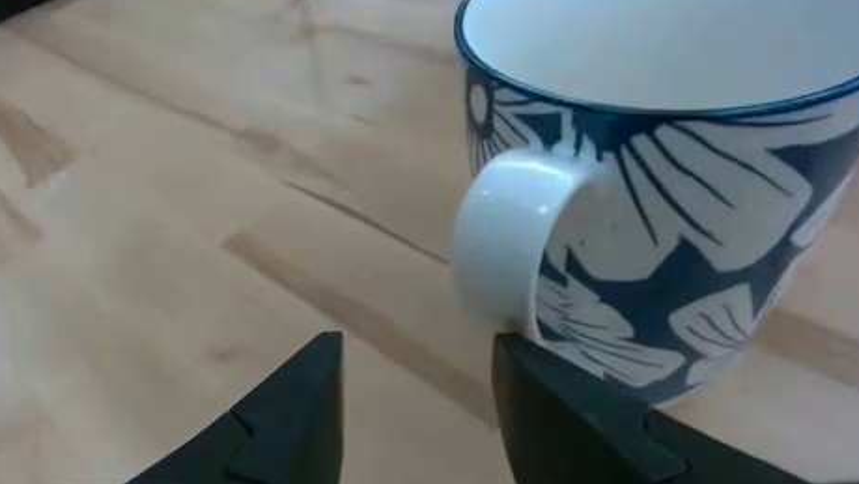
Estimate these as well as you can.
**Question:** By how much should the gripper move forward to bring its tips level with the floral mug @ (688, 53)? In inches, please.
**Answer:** 2.7 inches.

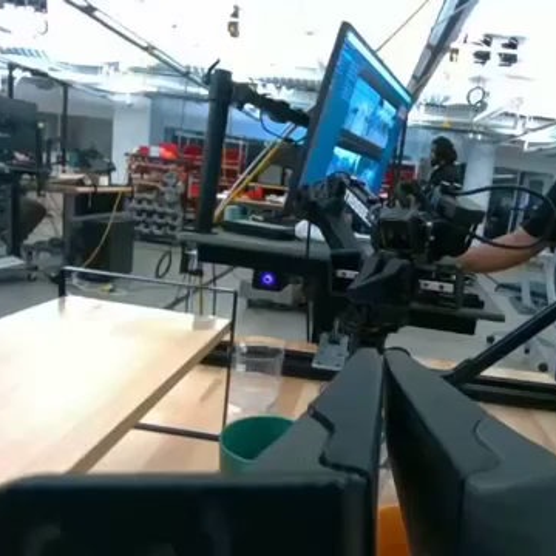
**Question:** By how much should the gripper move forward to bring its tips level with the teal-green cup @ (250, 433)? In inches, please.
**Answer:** 10.5 inches.

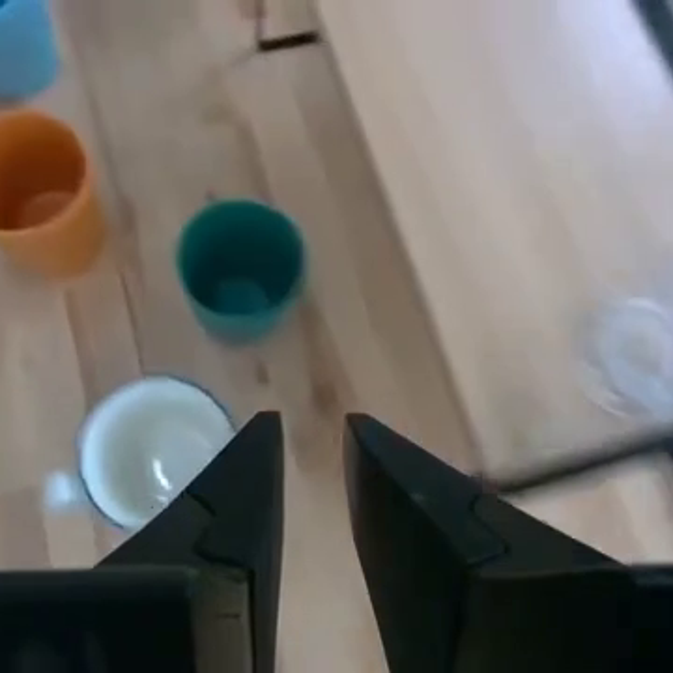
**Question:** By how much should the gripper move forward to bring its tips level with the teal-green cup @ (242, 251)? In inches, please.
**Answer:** 12.7 inches.

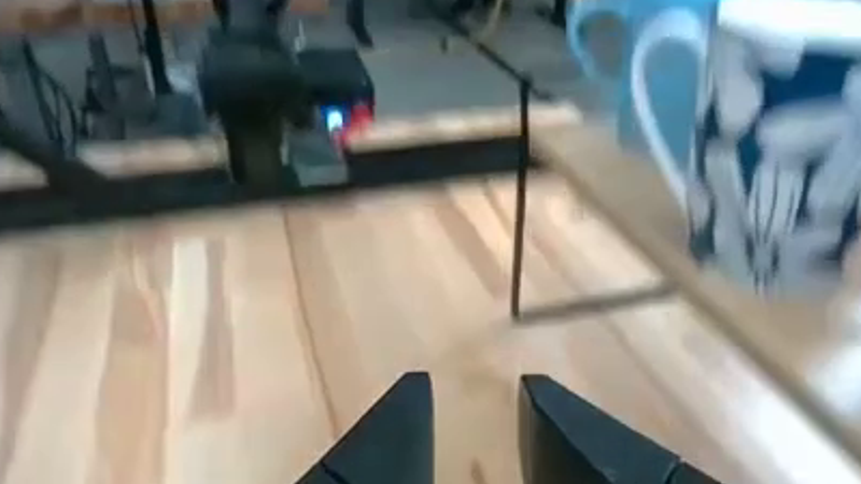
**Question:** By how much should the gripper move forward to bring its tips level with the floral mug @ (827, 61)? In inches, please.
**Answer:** 6.7 inches.

